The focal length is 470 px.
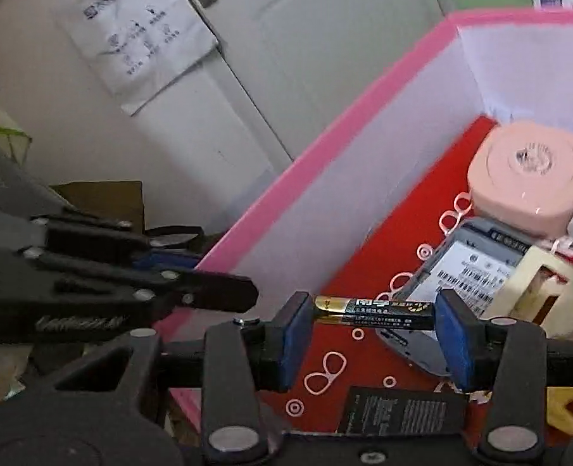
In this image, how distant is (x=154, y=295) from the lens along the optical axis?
179mm

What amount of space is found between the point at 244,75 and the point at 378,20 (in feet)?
1.650

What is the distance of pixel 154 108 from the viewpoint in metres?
1.114

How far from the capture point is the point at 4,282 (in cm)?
14.5

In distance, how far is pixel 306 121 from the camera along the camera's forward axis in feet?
4.450

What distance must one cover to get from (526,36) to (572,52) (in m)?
0.032

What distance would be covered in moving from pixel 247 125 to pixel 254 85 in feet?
0.353

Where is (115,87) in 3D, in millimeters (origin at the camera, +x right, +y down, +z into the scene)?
(-419, -333, 1044)

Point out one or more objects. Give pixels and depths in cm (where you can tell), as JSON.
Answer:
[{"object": "flat black battery pack", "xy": [405, 411], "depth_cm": 19.8}, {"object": "black-and-gold battery", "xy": [373, 311]}]

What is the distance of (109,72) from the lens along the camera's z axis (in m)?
1.026

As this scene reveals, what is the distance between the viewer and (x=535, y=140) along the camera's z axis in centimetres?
25.0

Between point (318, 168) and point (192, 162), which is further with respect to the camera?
point (192, 162)

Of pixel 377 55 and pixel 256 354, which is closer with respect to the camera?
pixel 256 354

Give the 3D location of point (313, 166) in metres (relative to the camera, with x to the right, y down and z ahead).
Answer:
(0.014, -0.035, 0.251)

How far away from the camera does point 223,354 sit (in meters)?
0.086

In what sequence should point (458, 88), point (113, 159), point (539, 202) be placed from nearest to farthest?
point (539, 202) → point (458, 88) → point (113, 159)

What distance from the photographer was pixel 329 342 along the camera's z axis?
0.818ft

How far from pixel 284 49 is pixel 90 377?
128.0 cm
